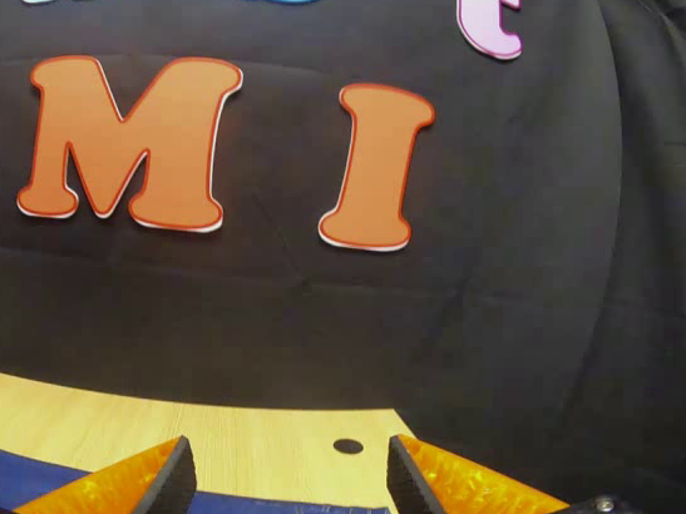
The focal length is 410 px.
Depth of the spot at pixel column 546, row 311 from the viewer? No need to be exact.
=> approximately 0.72 meters
What's the camera depth reading for the spot at pixel column 181, row 131? No need to be exact.
=> approximately 0.52 meters
Need depth of the spot at pixel column 241, row 304 from the camera. No need to be exact.
=> approximately 0.63 meters
Please tell me the depth of the spot at pixel column 430, row 43 as seen from the camera. No need to be exact.
=> approximately 0.60 meters
How far does the camera sit from the spot at pixel column 314, row 69? No need to be exact.
=> approximately 0.56 meters
Tell me the distance from the viewpoint to the spot at pixel column 472, row 83. No need to be exact.
=> approximately 0.63 meters
Straight-line distance, the spot at pixel column 472, row 83 to the spot at pixel column 314, row 69? No need to be exact.
=> approximately 0.29 meters
Between the spot at pixel column 546, row 311 and the spot at pixel column 181, row 131, what's the distance? No need to be exact.
=> approximately 0.74 meters
